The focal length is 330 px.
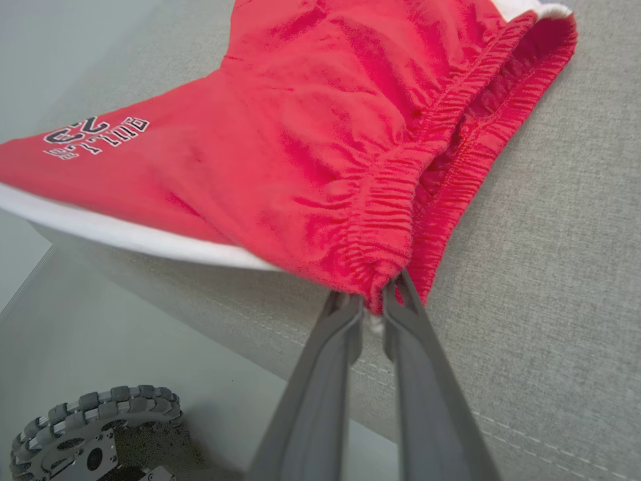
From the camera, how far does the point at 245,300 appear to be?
20.7cm

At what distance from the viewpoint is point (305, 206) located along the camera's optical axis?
130mm

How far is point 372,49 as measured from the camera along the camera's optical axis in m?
0.189

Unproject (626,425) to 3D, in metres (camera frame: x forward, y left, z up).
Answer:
(0.107, -0.115, -0.070)

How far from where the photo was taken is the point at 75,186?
174 millimetres

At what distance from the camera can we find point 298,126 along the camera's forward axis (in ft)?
0.552

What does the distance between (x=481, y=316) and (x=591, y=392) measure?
50mm

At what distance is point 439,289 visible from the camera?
15.1cm

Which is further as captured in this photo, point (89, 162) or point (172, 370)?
point (172, 370)

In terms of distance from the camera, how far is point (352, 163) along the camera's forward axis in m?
0.144

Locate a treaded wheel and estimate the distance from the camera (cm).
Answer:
(95, 428), 37.1 cm

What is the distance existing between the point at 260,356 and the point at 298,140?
0.426 feet

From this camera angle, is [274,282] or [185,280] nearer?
[274,282]

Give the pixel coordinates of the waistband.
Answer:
(394, 201)

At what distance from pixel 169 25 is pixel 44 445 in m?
0.488

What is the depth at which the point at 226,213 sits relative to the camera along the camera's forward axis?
0.484ft

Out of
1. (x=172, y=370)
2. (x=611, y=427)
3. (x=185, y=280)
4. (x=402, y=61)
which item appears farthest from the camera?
(x=172, y=370)

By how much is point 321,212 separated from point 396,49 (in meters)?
0.116

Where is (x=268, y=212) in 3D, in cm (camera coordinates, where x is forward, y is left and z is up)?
(13.4, 2.1, 1.1)
